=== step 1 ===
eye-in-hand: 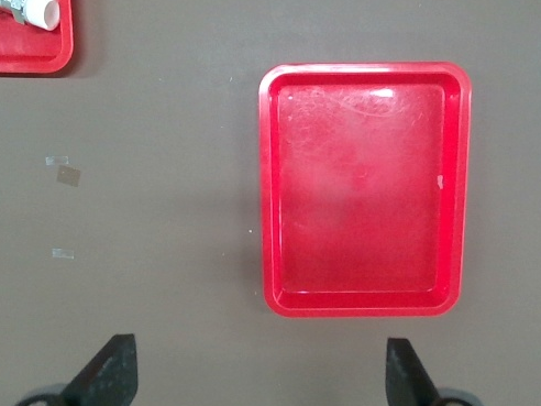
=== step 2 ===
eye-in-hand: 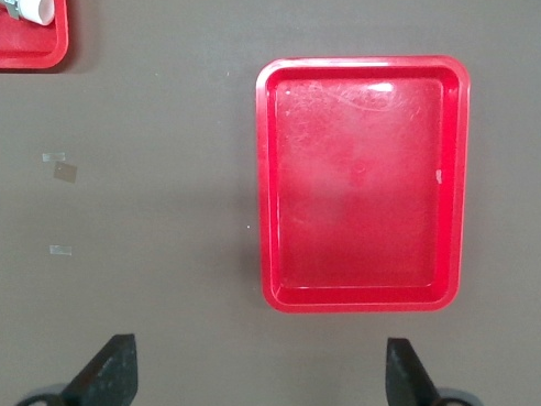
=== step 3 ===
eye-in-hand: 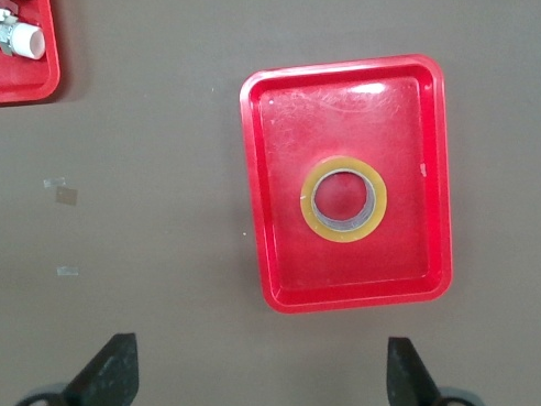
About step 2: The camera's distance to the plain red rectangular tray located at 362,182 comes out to 57.2 centimeters.
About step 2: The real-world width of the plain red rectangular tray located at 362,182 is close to 26.5 centimeters.
